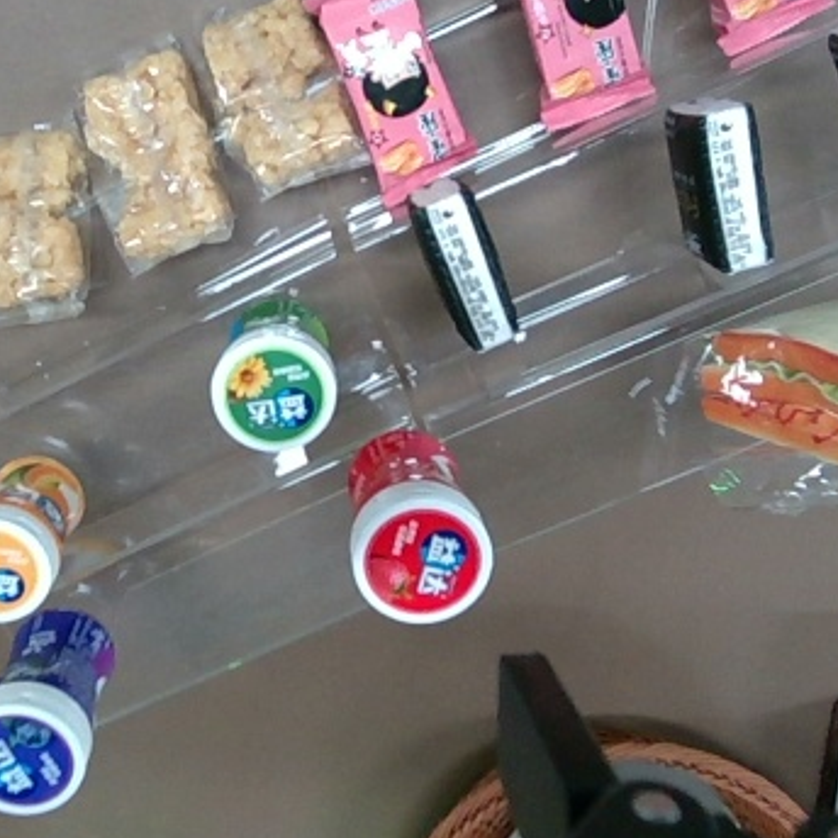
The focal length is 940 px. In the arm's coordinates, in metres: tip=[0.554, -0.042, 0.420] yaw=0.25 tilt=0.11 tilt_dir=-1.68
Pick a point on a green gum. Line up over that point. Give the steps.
Green gum: at (276, 386)
Where the gripper would land: (307, 268)
Gap right in the image ≈ -0.010 m
Gap up in the image ≈ -0.027 m
Image right, in the arm's axes = (cos(yaw), sin(yaw)) = (cos(0.25), sin(0.25)) = (0.969, 0.247)
Image up, in the arm's axes = (-sin(yaw), cos(yaw)) = (-0.247, 0.969)
Move = gap right × image right + gap up × image up = -0.010 × (0.969, 0.247) + (-0.027) × (-0.247, 0.969) = (-0.003, -0.029) m
New position = tip + move = (0.554, -0.042) + (-0.003, -0.029) = (0.551, -0.071) m
Length of the move = √((-0.003)² + (-0.029)²) = 0.029 m
Lined up to begin with (within 0.02 m)? 0.029 ≥ 0.02, so no
